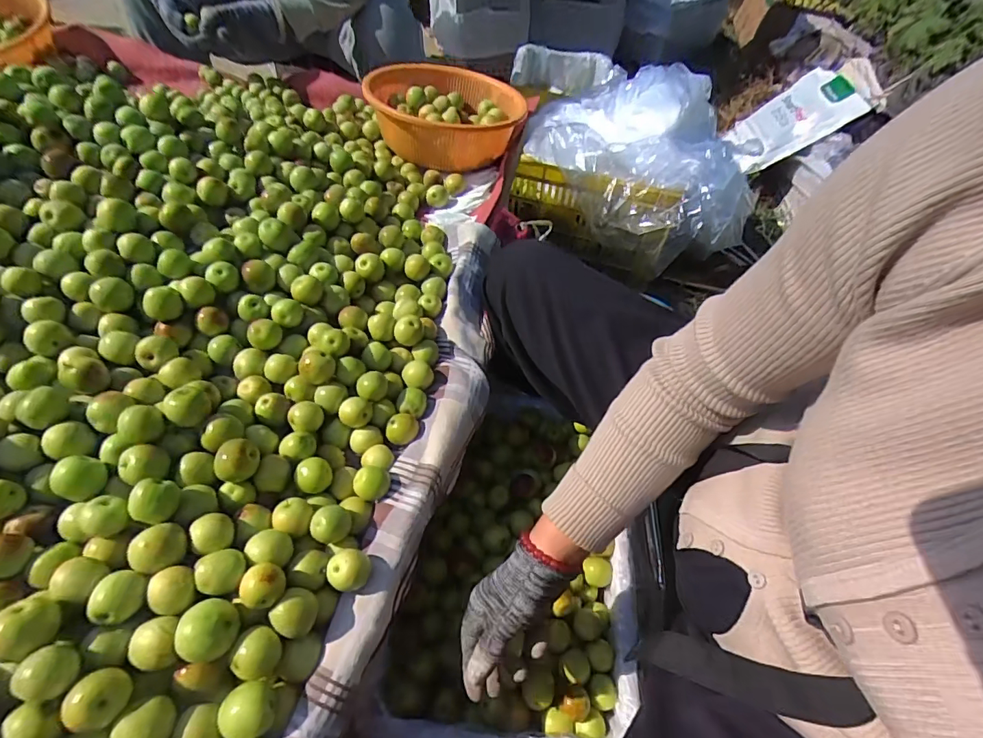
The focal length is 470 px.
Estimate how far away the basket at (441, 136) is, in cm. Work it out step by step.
Endpoints: (361, 82), (525, 120)
Real size ≈ 29.7 cm
Apparent size = sqrt((525 - 361)^2 + (120 - 82)^2) = 168 px
Depth = focal length * real size / apparent size = 470 * 29.7 / 168 = 83.1 cm
